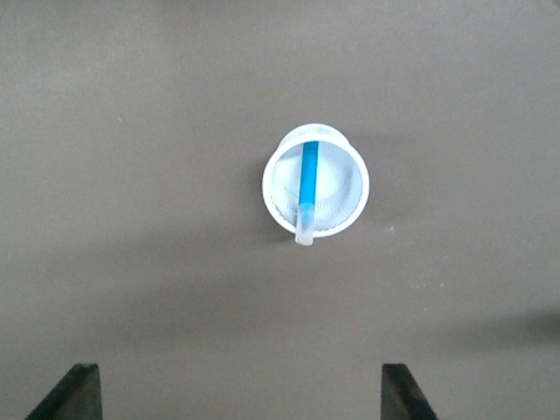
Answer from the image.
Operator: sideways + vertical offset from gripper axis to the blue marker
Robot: right 5.0 centimeters and up 2.1 centimeters
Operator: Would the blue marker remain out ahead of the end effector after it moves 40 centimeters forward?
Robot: no
